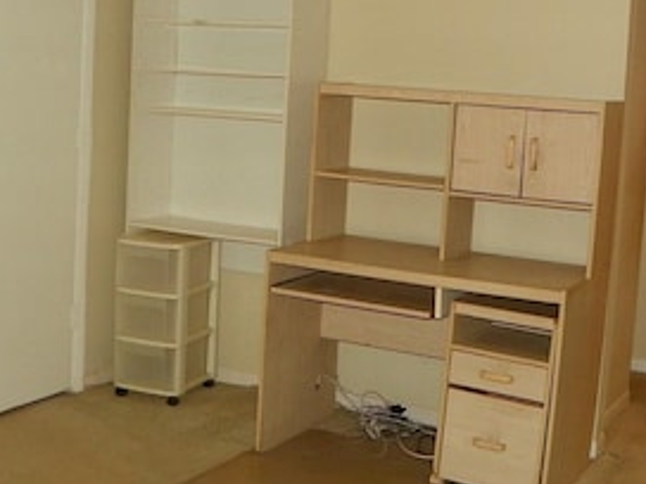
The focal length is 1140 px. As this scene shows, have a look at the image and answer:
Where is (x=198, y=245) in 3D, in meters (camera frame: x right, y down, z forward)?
(-0.55, 0.01, 4.96)

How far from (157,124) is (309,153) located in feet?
2.56

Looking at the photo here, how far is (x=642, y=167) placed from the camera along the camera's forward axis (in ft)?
16.1

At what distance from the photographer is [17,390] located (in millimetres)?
4674

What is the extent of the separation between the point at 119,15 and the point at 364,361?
185 centimetres

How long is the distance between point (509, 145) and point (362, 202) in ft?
2.87

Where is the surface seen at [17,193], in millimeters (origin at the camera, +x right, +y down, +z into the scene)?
(-1222, -195, 4514)

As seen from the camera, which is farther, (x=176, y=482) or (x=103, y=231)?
(x=103, y=231)

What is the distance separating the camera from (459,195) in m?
4.30

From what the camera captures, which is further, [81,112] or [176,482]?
[81,112]

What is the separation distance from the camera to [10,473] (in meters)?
4.04

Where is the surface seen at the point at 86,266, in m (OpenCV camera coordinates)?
(-1.03, 0.11, 4.92)

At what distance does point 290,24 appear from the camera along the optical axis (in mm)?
4623

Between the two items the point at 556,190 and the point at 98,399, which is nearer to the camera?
the point at 556,190

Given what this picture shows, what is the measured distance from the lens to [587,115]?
407 centimetres

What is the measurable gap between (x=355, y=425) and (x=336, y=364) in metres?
0.30

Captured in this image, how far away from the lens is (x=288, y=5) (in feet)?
15.8

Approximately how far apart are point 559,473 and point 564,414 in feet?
0.74

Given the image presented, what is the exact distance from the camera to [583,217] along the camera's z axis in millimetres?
4461

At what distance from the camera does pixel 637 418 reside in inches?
204

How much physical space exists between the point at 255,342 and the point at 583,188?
69.2 inches
